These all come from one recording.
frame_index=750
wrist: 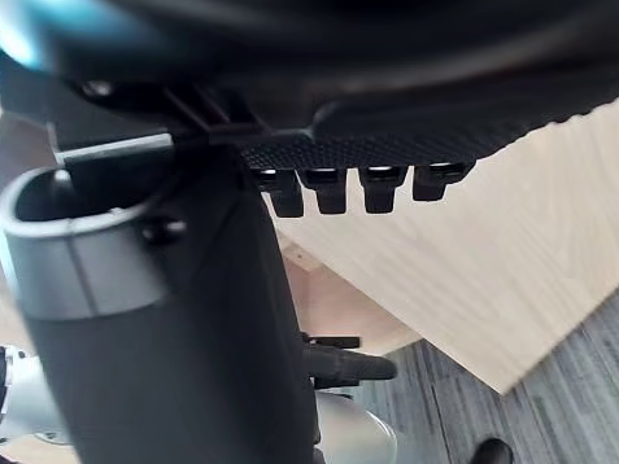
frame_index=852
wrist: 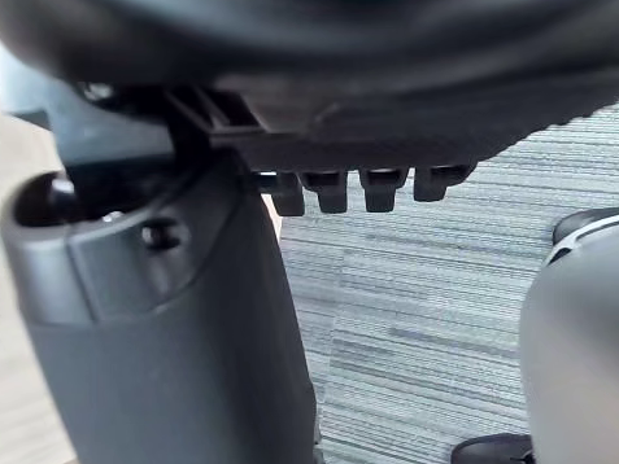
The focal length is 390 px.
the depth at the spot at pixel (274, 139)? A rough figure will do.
Approx. 6 centimetres
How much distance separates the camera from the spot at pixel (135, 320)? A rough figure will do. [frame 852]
Approx. 5 centimetres
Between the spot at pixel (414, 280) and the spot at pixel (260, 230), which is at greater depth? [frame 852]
The spot at pixel (414, 280)
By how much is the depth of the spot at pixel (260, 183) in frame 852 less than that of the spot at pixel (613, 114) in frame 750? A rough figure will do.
39 centimetres
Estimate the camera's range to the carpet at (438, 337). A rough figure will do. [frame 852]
Approx. 56 centimetres
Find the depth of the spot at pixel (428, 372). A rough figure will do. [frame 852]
Approx. 56 centimetres
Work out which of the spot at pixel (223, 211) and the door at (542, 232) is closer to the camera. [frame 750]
The spot at pixel (223, 211)
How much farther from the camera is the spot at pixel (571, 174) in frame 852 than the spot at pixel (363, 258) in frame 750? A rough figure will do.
7 centimetres
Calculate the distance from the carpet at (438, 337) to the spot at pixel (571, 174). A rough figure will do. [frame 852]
Approx. 29 centimetres
